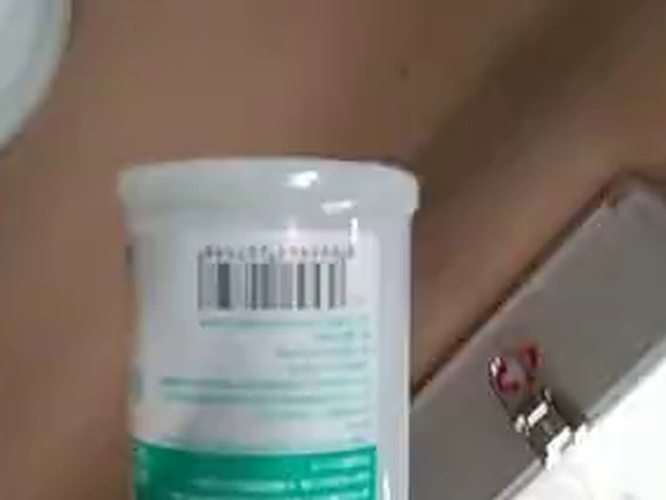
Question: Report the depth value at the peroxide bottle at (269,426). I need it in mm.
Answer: approx. 123 mm

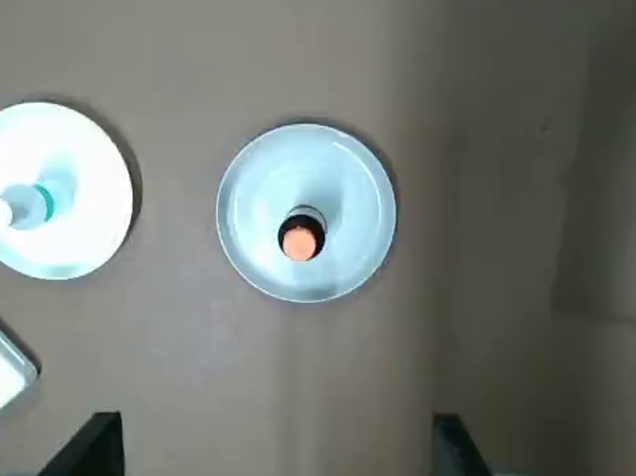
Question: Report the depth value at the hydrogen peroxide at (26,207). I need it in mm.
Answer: approx. 500 mm

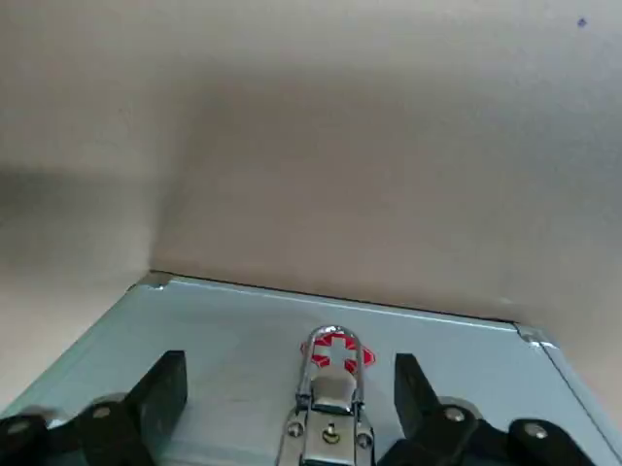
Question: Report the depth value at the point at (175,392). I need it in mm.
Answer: approx. 132 mm

